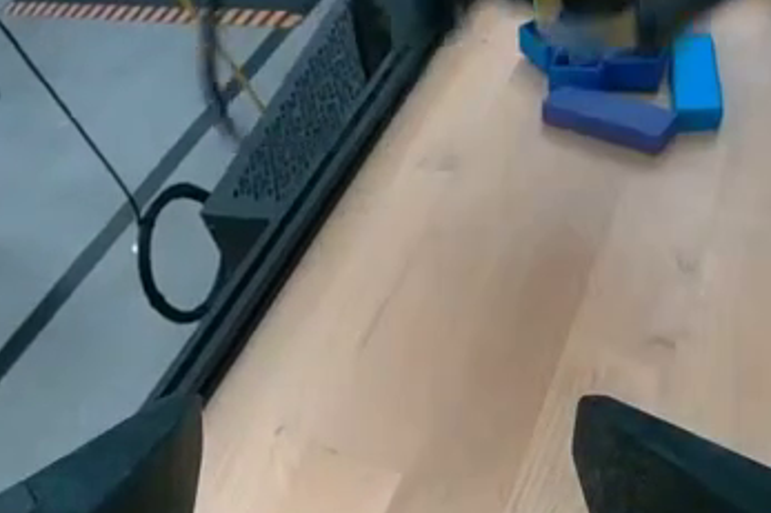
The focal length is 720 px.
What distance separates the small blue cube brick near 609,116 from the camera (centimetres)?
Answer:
41.6
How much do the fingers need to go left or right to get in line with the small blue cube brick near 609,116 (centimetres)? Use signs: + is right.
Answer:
15.3
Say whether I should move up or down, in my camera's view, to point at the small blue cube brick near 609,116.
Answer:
up
